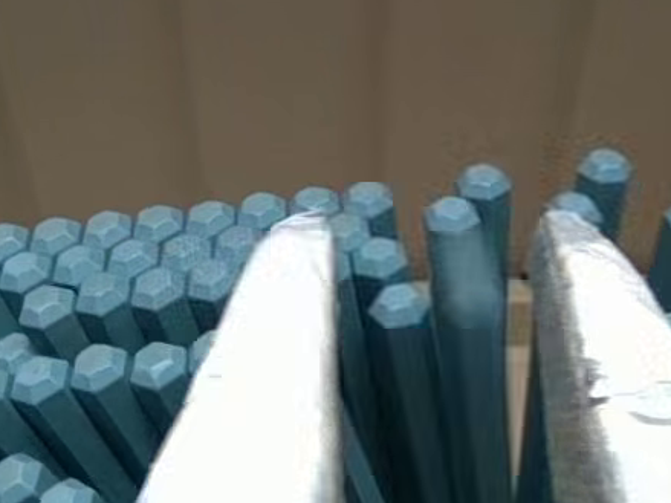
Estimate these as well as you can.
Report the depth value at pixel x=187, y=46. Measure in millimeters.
It's roughly 387mm from the lens.
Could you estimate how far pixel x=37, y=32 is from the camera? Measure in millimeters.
Its depth is about 380mm.
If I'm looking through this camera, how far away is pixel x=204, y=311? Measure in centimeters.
Roughly 13.5cm from the viewpoint.
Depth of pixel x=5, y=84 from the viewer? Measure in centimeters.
It's 39.5cm away.
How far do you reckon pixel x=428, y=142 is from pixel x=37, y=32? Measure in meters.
About 0.160m, straight-line.
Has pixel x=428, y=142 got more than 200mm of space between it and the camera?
yes
